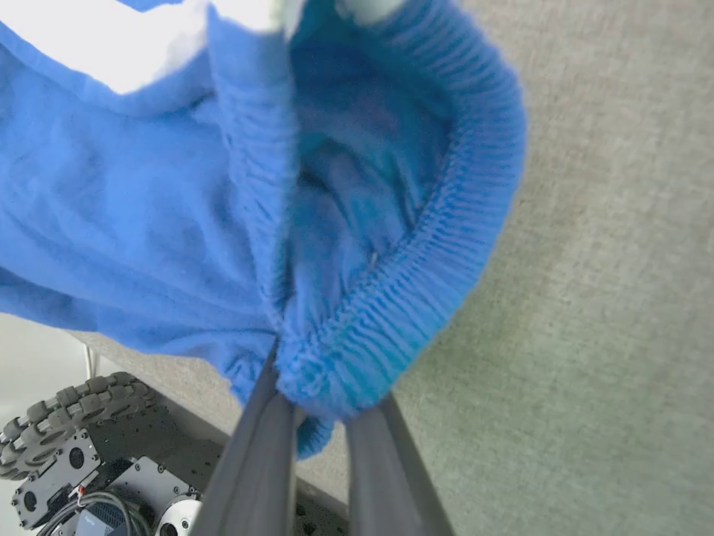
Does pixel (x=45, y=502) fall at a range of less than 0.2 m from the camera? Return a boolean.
False
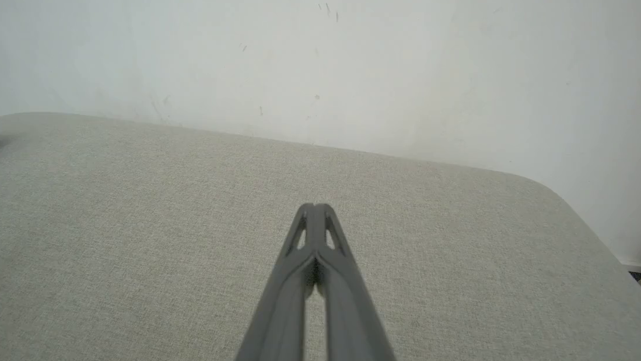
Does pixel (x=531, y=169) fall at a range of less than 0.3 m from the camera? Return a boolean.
False
